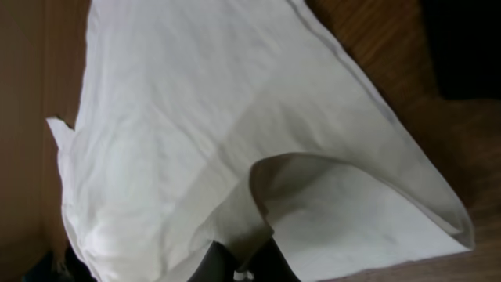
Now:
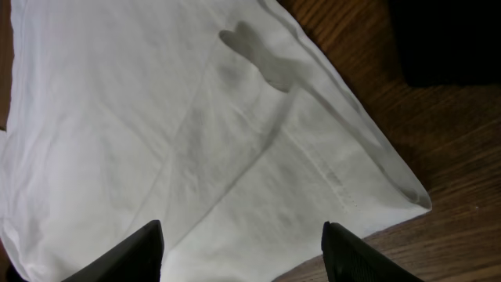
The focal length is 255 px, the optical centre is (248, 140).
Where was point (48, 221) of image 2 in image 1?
[103, 209]
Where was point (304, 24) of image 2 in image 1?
[344, 42]
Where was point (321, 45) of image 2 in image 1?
[359, 61]
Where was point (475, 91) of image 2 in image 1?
out of view
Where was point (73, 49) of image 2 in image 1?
[135, 60]
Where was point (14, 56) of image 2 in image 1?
[86, 66]
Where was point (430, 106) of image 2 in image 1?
[466, 119]
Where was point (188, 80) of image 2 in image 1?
[235, 89]
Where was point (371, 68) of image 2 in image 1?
[407, 82]
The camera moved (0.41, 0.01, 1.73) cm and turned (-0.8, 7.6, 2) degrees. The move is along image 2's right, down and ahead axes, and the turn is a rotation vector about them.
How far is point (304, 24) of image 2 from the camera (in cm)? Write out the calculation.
Match in image 1: (344, 42)
Lens distortion: small
Corrected for the turn = (344, 42) rotated by (0.8, -7.6, -2) degrees = (304, 39)
Parallax in y = 39 - 24 = 15 px
Pixels from centre = 39 - 140 = -101 px
Depth = (focal length * move down - pixels from centre * move ahead) / parallax = (255 * 0.01 - (-101) * 1.73) / 15 = (2.55 - (-174.73)) / 15 = 177.28 / 15 = 11.8 cm
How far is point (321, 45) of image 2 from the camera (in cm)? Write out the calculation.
Match in image 1: (359, 61)
Lens distortion: small
Corrected for the turn = (359, 61) rotated by (0.8, -7.6, -2) degrees = (318, 58)
Parallax in y = 58 - 45 = 13 px
Pixels from centre = 58 - 140 = -82 px
Depth = (focal length * move down - pixels from centre * move ahead) / parallax = (255 * 0.01 - (-82) * 1.73) / 13 = (2.55 - (-141.86)) / 13 = 144.41 / 13 = 11.1 cm
